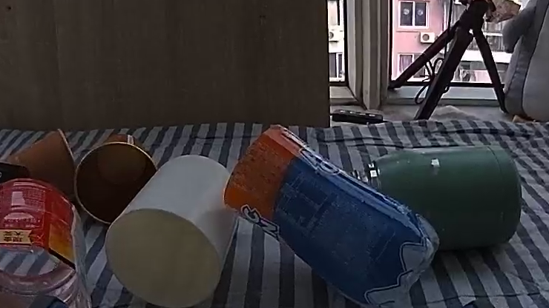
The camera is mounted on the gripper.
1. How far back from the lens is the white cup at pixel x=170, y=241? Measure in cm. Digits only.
26.2
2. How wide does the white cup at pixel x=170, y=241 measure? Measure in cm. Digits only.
6.7
